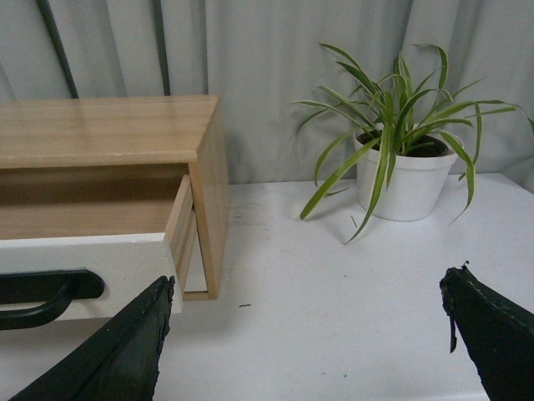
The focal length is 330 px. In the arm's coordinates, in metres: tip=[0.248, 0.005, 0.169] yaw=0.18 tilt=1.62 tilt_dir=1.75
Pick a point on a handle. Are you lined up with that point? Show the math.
Handle: pixel (42, 292)
Where the gripper would land if it went straight down: below the image
Gap right in the image ≈ -0.178 m
Gap up in the image ≈ 0.107 m
Image right, in the arm's axes = (cos(yaw), sin(yaw)) = (cos(0.18), sin(0.18)) = (0.984, 0.179)
Image up, in the arm's axes = (-sin(yaw), cos(yaw)) = (-0.179, 0.984)
Move = gap right * image right + gap up * image up = -0.178 * (0.984, 0.179) + 0.107 * (-0.179, 0.984) = (-0.194, 0.073) m
New position = tip + move = (0.248, 0.005) + (-0.194, 0.073) = (0.054, 0.078) m
Length of the move = sqrt((-0.194)^2 + 0.073^2) = 0.207 m
Lined up (within 0.02 m)? 0.207 >= 0.02, so no
